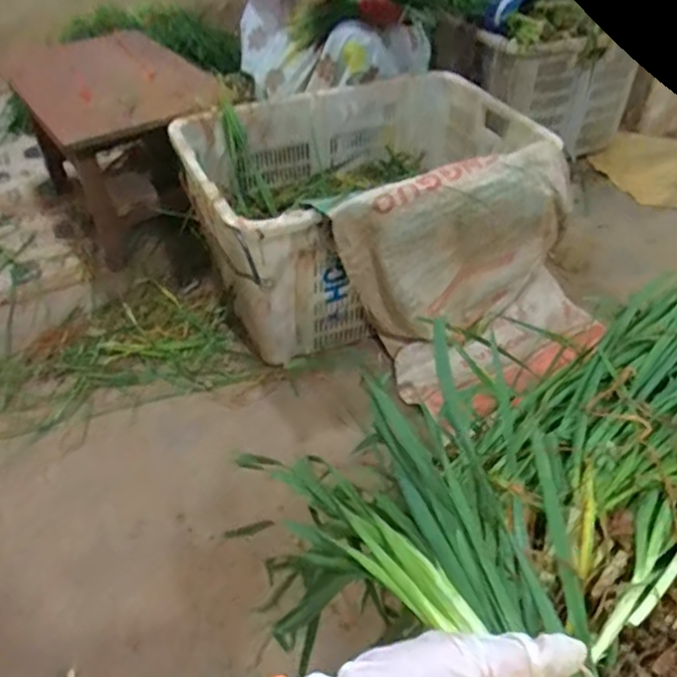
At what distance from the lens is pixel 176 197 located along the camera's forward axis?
170.9 centimetres

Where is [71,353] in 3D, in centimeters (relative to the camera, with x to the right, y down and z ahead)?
(-58.7, 3.4, 143.5)

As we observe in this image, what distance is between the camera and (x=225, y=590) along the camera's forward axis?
977mm

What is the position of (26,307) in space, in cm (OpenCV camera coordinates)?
(-75.1, -7.5, 157.3)

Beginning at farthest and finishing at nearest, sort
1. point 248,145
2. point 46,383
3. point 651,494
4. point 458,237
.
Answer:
point 248,145, point 46,383, point 458,237, point 651,494

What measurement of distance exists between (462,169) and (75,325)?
96.1 cm

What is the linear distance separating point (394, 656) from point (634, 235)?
167.3cm

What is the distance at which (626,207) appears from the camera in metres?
1.789

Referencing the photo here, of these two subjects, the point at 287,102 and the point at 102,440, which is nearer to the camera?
the point at 102,440

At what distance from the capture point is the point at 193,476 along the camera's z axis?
46.02 inches

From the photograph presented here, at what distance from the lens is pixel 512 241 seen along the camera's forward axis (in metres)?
1.341

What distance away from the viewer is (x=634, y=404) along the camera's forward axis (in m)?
0.559

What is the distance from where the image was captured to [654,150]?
208.3 centimetres

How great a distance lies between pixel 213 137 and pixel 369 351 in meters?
0.603

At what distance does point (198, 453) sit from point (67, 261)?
77.6 centimetres

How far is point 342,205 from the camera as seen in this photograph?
1085 mm

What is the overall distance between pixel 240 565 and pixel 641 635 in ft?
2.278

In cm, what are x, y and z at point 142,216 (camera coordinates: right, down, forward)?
(-51.0, -31.8, 170.5)

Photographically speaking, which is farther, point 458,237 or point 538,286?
point 538,286

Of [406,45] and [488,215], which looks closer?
[488,215]

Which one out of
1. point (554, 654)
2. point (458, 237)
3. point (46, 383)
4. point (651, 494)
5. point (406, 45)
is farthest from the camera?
point (406, 45)

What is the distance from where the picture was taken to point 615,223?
1.752 metres

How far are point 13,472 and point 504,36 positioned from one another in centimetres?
157.0
